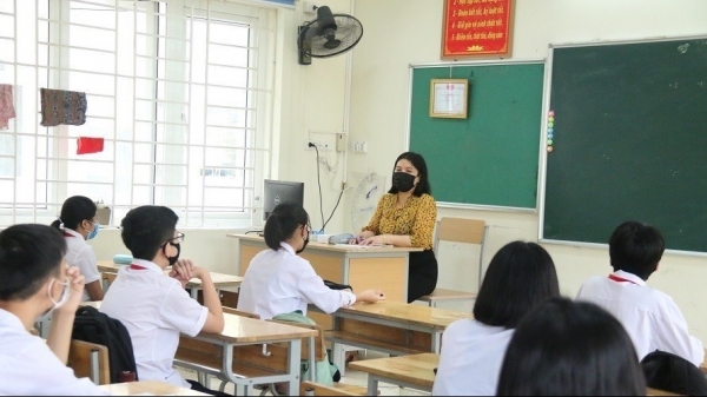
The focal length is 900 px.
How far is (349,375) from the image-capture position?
602 centimetres

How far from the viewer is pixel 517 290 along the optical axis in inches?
91.4

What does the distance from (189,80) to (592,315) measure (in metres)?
6.20

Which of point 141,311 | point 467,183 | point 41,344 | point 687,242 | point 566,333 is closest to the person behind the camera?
point 566,333

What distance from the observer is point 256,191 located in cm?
782

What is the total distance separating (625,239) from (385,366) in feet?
3.43

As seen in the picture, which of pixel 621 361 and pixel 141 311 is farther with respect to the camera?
pixel 141 311

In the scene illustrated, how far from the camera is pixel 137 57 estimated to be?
6906 millimetres

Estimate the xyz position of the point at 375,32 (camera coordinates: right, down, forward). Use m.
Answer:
(0.19, -1.47, 7.98)

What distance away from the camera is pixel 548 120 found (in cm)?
664

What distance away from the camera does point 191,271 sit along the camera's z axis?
3648mm

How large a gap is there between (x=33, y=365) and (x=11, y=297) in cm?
32

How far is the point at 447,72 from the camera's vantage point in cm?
736

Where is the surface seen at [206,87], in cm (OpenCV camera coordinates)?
(-119, -90, 736)

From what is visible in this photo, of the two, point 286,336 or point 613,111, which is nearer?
point 286,336

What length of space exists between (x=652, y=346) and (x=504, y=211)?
3733mm

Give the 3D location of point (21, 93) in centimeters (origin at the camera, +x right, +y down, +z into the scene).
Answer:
(-234, -74, 638)

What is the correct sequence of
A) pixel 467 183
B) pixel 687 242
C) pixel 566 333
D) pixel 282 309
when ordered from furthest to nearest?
pixel 467 183
pixel 687 242
pixel 282 309
pixel 566 333

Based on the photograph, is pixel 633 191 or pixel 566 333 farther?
pixel 633 191

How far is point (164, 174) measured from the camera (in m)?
7.22

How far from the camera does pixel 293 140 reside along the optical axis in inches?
309

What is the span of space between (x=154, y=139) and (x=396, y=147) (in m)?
2.05

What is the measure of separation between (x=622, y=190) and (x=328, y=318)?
7.27ft
